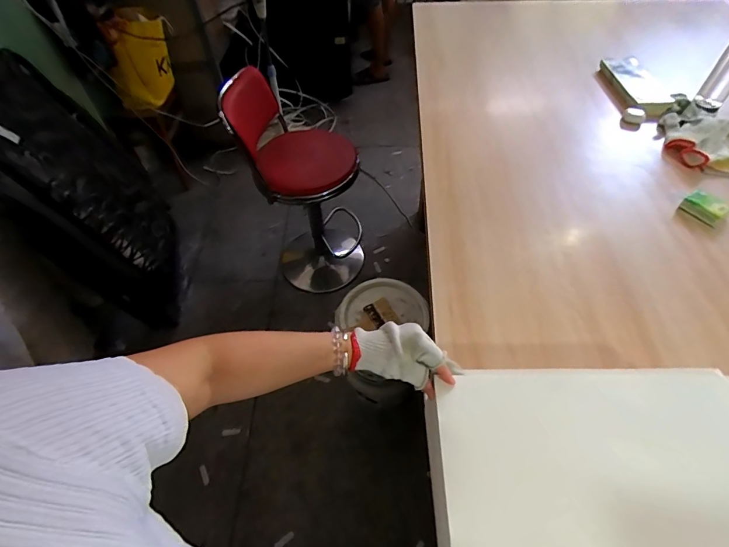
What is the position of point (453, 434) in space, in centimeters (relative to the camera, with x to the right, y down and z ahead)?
(10.5, 19.0, 46.6)

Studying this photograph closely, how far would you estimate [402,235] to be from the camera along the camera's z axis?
1.756 meters

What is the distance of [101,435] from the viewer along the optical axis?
0.827 feet

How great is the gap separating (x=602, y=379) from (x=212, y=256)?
5.717 ft

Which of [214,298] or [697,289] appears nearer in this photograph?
[697,289]

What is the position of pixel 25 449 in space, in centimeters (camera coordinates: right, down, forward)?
(-17.6, 9.1, 20.5)

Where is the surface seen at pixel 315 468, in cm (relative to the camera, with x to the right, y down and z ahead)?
(-15.6, 62.3, 126.0)

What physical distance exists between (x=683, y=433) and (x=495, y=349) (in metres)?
0.254

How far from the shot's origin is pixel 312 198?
1281 millimetres

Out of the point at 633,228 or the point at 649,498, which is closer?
the point at 649,498

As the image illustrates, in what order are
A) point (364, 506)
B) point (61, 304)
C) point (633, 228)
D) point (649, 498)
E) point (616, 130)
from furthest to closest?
1. point (61, 304)
2. point (364, 506)
3. point (616, 130)
4. point (633, 228)
5. point (649, 498)

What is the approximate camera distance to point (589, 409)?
0.472m

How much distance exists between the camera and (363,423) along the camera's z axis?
129.0 centimetres

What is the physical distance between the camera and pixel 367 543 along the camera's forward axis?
3.704 feet

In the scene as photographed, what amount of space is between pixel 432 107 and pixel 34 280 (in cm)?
141.2

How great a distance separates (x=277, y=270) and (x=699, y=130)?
1.432 m

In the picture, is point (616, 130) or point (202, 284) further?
point (202, 284)

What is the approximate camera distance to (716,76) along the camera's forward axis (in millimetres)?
958

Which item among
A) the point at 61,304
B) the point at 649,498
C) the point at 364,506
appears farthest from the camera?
the point at 61,304

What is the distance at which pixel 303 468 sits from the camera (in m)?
1.268

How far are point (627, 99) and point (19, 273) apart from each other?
1.905 metres

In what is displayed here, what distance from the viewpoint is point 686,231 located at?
766mm

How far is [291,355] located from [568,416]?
13.27 inches
